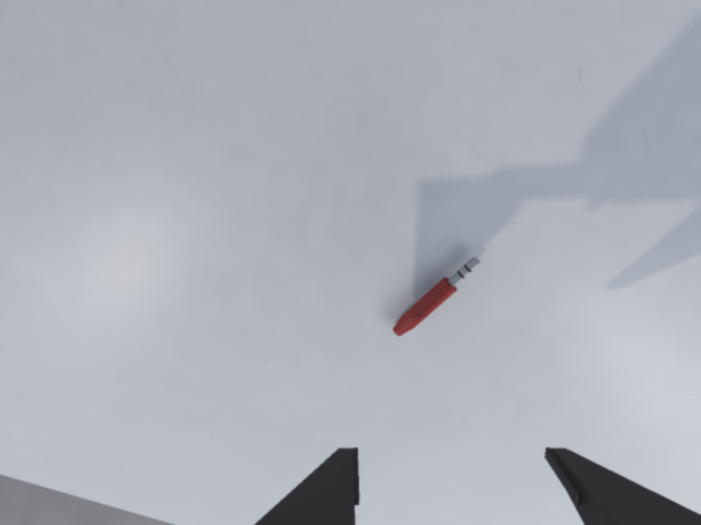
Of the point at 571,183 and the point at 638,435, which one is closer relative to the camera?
the point at 571,183

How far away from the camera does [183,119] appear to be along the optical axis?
0.124 meters

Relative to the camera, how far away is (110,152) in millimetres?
129

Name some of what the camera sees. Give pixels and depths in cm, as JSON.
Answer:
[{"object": "plug", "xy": [433, 299], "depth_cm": 16.2}]

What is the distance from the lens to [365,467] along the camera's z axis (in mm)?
240

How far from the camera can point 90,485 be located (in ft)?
0.771

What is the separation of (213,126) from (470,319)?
0.123 meters

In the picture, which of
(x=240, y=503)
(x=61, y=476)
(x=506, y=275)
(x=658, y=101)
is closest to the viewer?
(x=658, y=101)

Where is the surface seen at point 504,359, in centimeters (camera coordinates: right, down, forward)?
(7.0, 4.4, 19.3)

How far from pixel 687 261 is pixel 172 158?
0.193m

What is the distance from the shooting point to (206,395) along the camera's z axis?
0.196 m

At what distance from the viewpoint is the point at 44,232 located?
14.3 centimetres

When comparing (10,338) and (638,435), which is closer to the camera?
(10,338)

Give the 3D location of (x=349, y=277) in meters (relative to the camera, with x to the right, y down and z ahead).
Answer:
(0.000, 0.006, 0.161)

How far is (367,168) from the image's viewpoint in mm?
136

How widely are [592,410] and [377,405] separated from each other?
113 millimetres

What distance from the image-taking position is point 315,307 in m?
0.169

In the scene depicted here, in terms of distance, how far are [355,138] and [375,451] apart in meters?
0.174
